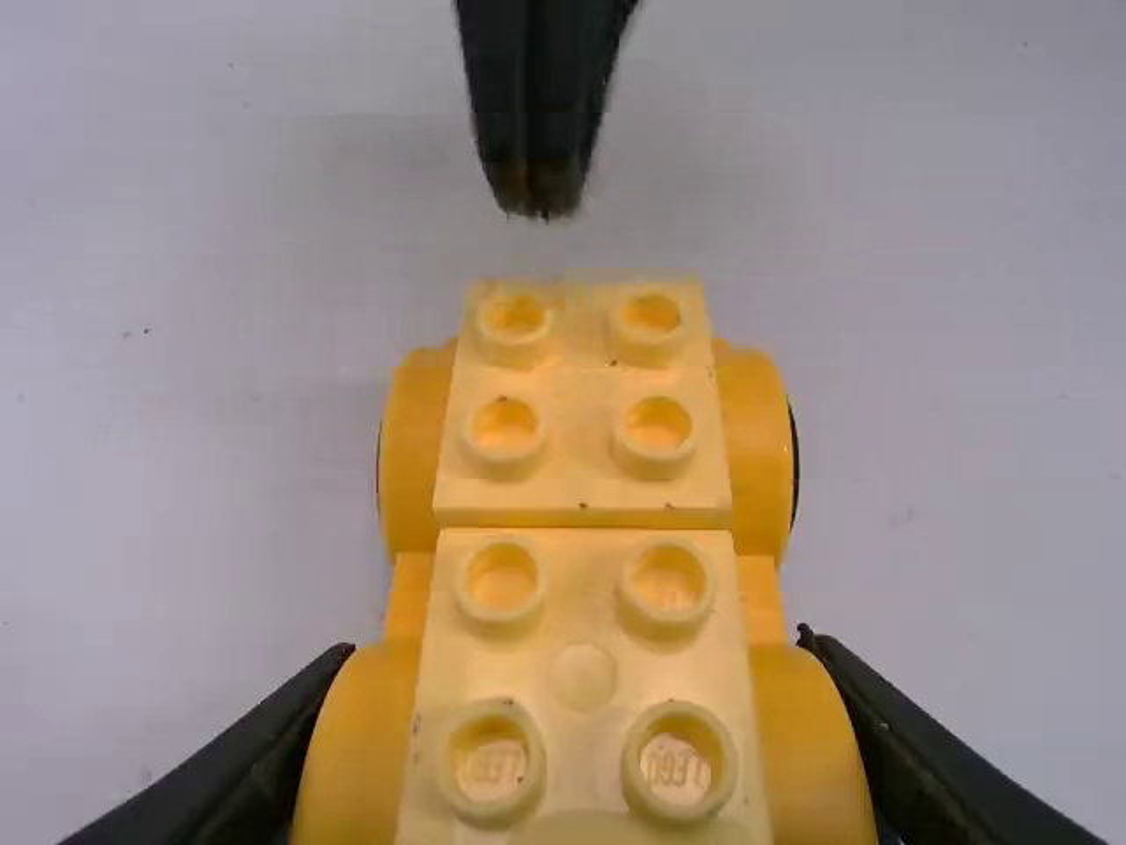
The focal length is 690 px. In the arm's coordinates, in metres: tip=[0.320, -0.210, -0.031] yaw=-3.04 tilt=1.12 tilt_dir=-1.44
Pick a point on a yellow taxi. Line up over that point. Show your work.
Yellow taxi: pixel (588, 601)
Spot straight below the gripper: (581, 678)
Error right in the picture ~ 0.003 m
Error up in the picture ~ -0.003 m
Picture right, in the arm's axes = (cos(yaw), sin(yaw)) = (cos(-3.04), sin(-3.04)) = (-0.995, -0.101)
Picture up, in the arm's axes = (-sin(yaw), cos(yaw)) = (0.101, -0.995)
Move = error right * picture right + error up * picture up = 0.003 * (-0.995, -0.101) + (-0.003) * (0.101, -0.995) = (-0.003, 0.003) m
Target = tip + move = (0.320, -0.210) + (-0.003, 0.003) = (0.317, -0.207) m
Distance to move = sqrt((-0.003)**2 + 0.003**2) = 0.004 m
Lined up already (within 0.02 m)? 0.004 < 0.02, so yes
